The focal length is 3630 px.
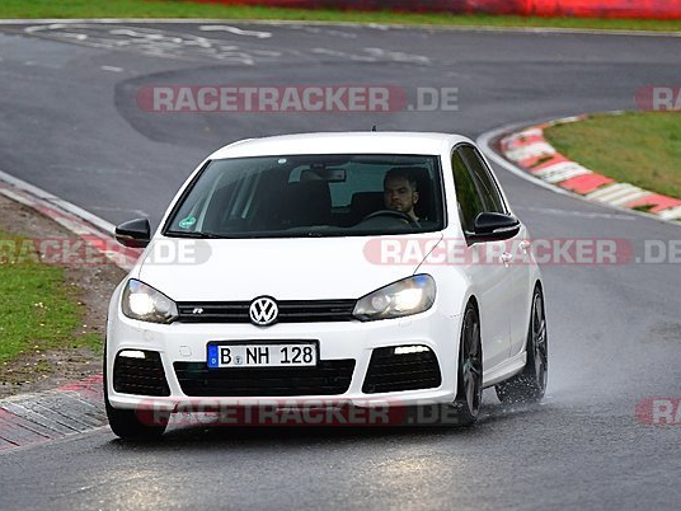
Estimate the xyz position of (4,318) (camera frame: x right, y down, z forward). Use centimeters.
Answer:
(-236, 44, 2547)

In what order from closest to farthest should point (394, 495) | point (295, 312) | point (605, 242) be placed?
point (394, 495), point (295, 312), point (605, 242)

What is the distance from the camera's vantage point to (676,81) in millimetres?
60623

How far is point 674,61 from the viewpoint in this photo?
213ft

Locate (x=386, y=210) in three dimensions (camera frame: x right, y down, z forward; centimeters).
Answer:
(25, -24, 1973)

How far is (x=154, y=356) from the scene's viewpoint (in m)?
18.0

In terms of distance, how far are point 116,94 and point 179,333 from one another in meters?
32.5

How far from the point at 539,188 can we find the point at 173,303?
23847 mm

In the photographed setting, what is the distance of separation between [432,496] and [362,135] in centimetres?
659

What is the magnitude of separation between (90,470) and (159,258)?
2362mm

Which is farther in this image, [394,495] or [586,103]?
[586,103]

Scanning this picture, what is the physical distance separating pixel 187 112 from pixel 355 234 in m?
29.6

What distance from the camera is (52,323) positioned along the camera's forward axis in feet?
83.5

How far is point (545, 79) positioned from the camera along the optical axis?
59.5 metres

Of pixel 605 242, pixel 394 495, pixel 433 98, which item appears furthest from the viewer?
pixel 433 98

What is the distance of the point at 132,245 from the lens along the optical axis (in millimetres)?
19677

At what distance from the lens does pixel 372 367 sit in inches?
694

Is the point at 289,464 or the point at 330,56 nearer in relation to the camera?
the point at 289,464

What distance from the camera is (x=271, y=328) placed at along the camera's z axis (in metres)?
17.6

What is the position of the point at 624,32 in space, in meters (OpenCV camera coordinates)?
(5.64, -4.43, 72.29)

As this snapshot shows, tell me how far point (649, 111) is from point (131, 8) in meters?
16.2

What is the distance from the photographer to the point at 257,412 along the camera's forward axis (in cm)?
1796
